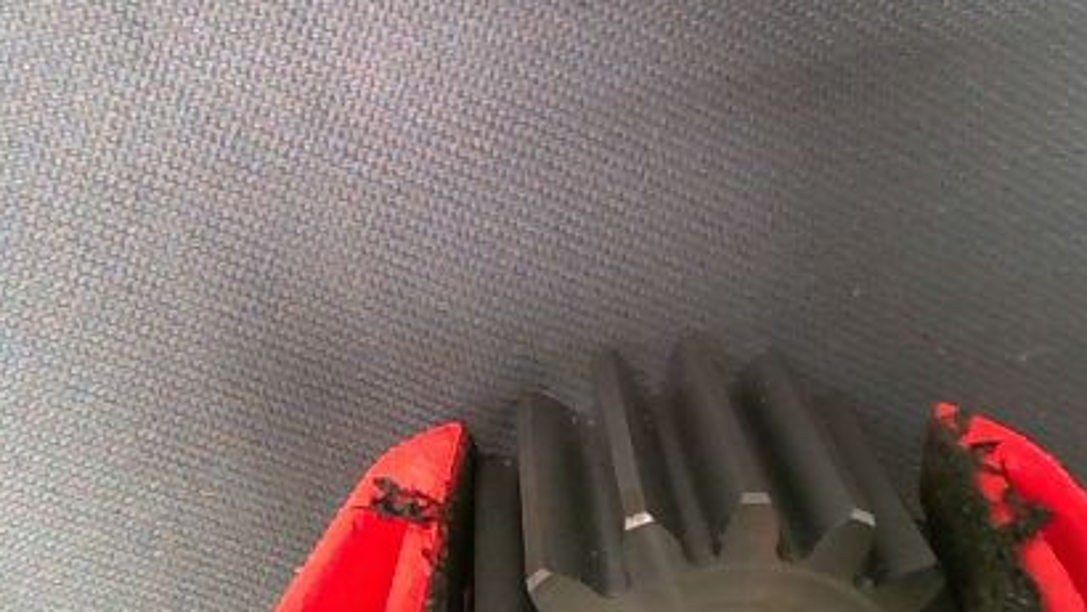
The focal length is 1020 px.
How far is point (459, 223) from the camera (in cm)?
8.9
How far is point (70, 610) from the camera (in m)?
0.095
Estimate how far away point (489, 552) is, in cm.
8.3
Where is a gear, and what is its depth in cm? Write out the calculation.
Location: (711, 581)
Edges: (475, 585), (939, 585)
Size in the image = 939 − 475 = 464 px
True size ≈ 3.6 cm
Distance from the camera = focal length × true size ÷ size in the image = 1020 × 3.6 ÷ 464 = 7.9 cm
